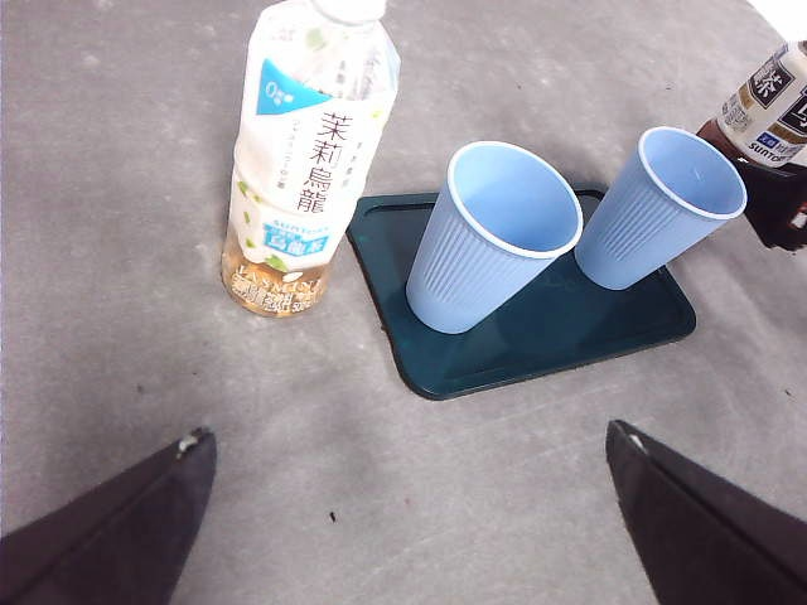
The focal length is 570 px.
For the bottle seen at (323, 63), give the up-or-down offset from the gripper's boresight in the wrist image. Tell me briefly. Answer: That's 8.0 centimetres up, gripper frame.
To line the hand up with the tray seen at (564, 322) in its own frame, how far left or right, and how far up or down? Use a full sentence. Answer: The gripper should go 11.5 centimetres to the right and 9.6 centimetres down.
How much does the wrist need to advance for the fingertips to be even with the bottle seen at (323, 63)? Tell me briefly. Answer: 13.8 centimetres along the approach axis.
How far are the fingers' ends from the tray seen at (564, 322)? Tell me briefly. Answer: It measures 33.6 centimetres.
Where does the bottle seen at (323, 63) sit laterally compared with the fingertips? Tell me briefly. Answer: 3.6 centimetres to the left.
